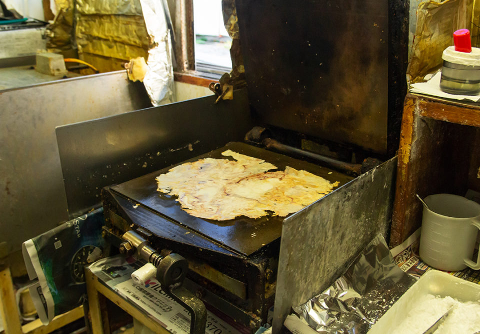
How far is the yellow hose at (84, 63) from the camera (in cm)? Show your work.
Edges: (63, 59), (99, 72)
Physical size ≈ 24.5 cm
Size in the image = √((99 - 63)² + (72 - 59)²) = 38 px
Focal length ≈ 420 px
Distance = focal length · physical size / size in the image = 420 · 24.5 / 38 = 270.8 cm
